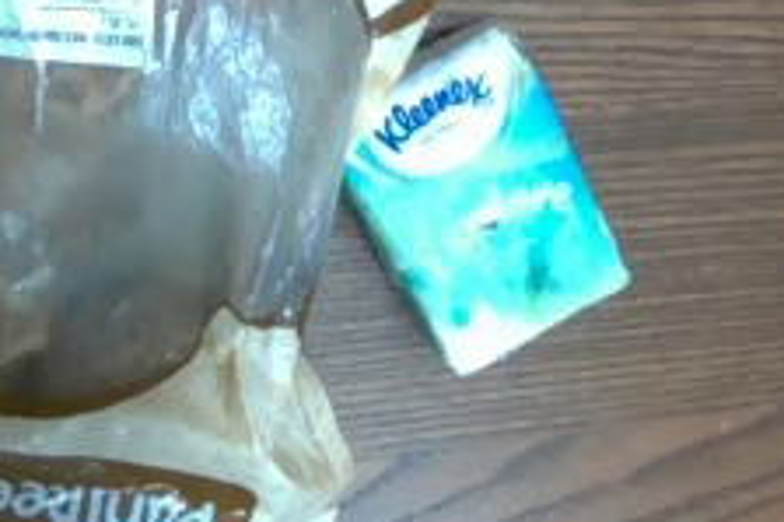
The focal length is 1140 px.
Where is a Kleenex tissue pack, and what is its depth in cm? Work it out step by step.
Pixel: (463, 176)
Endpoints: (412, 67), (543, 330)
Span in the image = sqrt((543 - 412)^2 + (330 - 67)^2) = 294 px
Actual span ≈ 7.4 cm
Distance from the camera = focal length * actual span / span in the image = 1140 * 7.4 / 294 = 28.7 cm
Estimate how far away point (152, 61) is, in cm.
22.8
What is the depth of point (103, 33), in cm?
22.3
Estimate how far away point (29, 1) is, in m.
0.22
